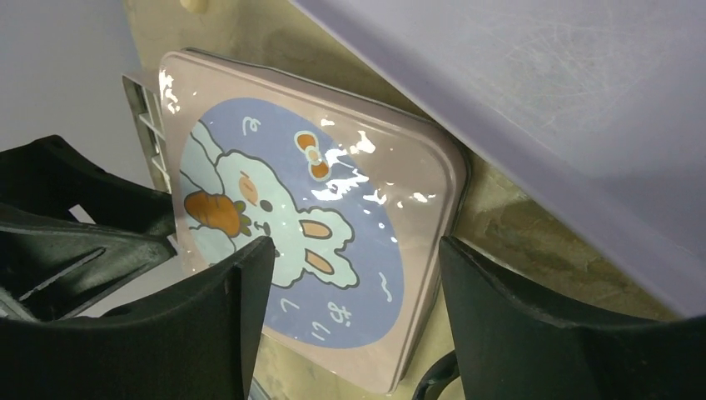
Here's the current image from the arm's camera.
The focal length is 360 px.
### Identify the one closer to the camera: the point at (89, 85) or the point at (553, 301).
The point at (553, 301)

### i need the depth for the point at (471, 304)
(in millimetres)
About 106 millimetres

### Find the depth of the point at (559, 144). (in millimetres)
About 110 millimetres

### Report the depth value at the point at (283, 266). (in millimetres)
About 218 millimetres

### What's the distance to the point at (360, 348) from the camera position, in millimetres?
About 213 millimetres

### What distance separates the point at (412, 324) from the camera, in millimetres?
About 182 millimetres

